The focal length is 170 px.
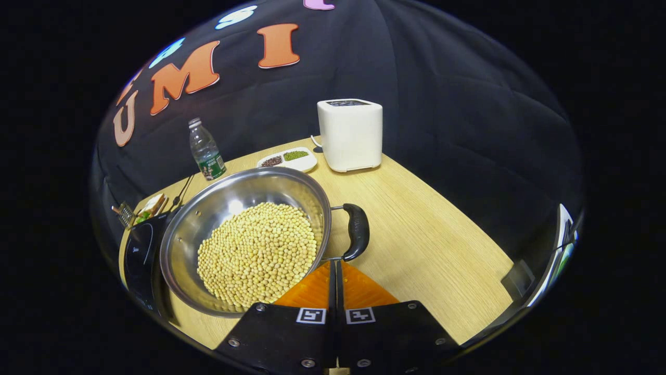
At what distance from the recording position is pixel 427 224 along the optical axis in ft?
0.739

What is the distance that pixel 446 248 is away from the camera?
0.598 ft

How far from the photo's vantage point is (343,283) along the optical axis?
100 mm

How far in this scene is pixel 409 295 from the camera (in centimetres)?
14.2

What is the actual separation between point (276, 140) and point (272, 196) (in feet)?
1.506

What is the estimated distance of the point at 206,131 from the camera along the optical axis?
10.29 inches

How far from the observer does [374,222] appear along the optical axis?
244mm

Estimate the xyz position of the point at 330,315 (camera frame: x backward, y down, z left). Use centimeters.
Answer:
(-6.6, 7.6, 0.2)

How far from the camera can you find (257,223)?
0.241 metres

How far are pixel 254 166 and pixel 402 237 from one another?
1.447ft

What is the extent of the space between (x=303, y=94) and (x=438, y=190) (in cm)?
75.5

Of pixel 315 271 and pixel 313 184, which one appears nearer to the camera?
pixel 315 271

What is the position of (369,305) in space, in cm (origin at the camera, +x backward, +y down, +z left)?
(-7.2, 7.4, -2.1)

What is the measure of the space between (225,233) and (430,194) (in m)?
0.372

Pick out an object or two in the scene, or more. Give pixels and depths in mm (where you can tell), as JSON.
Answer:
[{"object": "pot", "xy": [244, 234], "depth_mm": 224}, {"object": "induction cooktop", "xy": [136, 250]}]

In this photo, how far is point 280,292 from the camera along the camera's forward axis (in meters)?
0.149

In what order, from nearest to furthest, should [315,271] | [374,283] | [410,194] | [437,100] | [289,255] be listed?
1. [374,283]
2. [315,271]
3. [289,255]
4. [410,194]
5. [437,100]

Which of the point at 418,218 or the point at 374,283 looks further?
the point at 418,218
